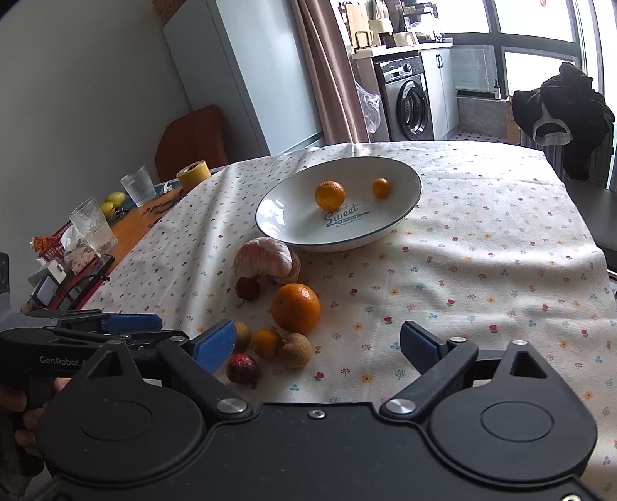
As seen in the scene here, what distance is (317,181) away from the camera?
1.384ft

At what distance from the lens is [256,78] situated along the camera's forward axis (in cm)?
97.3

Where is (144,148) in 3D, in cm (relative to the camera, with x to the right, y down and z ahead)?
(-87.6, -54.1, 120.5)

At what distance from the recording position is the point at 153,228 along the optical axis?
0.517 meters

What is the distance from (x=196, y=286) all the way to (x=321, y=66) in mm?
1207

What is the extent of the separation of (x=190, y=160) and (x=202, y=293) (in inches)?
43.49

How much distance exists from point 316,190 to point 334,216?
42 millimetres

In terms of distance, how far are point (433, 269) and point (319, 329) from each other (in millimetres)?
122

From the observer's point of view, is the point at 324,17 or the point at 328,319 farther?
the point at 324,17

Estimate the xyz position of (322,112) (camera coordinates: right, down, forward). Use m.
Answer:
(0.030, -0.663, 1.234)

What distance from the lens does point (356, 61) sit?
1.378 m

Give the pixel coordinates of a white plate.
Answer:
(278, 231)

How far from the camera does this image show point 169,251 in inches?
16.99

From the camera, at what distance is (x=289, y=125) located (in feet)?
3.813

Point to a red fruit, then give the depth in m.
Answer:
[241,368], 0.212 m

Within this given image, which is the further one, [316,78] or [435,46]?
[435,46]

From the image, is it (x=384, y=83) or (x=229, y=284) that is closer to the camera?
(x=229, y=284)

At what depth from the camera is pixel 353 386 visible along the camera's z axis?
0.196 m

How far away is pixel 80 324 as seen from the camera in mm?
175
